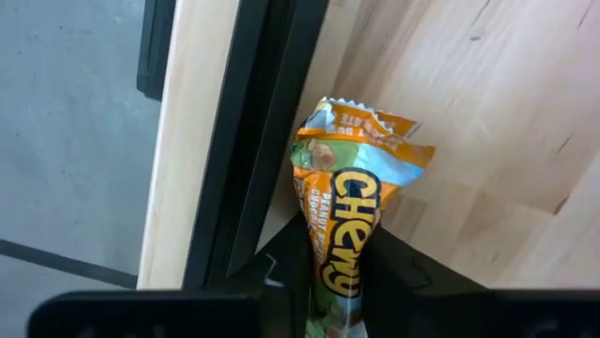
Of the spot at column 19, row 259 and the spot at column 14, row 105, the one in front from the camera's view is the spot at column 14, row 105.
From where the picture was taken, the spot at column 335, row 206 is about 0.07 meters away.
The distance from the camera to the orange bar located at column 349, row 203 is 0.07 meters.
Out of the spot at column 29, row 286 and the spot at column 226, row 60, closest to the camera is the spot at column 226, row 60.
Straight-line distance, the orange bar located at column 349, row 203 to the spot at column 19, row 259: 1.52 meters.
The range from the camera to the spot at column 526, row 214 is 0.10 meters.
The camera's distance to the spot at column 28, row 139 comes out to 0.99 meters.
